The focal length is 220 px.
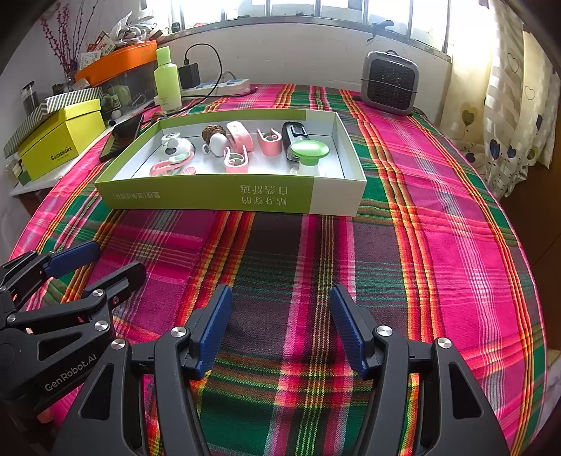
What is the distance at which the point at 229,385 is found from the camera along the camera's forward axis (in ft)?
0.30

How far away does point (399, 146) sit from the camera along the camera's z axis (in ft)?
0.82

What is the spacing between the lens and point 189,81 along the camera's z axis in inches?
15.82

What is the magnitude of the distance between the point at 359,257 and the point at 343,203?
41mm

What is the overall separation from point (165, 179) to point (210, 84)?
1.455ft

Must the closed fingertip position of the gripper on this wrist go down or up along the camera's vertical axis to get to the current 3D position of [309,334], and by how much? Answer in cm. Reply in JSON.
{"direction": "down", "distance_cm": 1.8}

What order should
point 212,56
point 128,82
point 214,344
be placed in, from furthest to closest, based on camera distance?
1. point 212,56
2. point 128,82
3. point 214,344

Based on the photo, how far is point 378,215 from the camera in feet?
0.54

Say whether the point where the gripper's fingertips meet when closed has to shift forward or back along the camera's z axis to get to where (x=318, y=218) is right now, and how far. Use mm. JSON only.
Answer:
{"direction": "forward", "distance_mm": 34}

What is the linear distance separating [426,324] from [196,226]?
18.0cm

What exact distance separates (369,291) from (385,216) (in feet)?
0.24

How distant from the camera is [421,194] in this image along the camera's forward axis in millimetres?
185

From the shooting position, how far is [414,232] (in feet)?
0.50

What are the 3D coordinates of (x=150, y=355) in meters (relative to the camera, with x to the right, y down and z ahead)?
(-0.047, 0.045, 0.061)

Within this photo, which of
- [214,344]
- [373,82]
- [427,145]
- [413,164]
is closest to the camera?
[214,344]

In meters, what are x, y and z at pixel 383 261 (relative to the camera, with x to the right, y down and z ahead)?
(0.073, 0.018, 0.138)

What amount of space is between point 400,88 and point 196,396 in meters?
0.52

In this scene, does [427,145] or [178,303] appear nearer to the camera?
[178,303]

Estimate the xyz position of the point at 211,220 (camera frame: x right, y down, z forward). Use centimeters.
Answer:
(-5.2, -1.2, 16.3)

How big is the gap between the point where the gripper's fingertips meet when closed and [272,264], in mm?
21

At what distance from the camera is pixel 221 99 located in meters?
0.39

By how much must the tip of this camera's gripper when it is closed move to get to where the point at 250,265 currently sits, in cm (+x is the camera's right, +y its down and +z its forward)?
(-1.9, -1.7, 0.9)

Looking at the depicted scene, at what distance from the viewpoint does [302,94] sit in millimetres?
398

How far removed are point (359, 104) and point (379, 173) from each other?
11.08 inches

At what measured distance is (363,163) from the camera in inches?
8.43

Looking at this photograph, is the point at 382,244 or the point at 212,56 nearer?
the point at 382,244
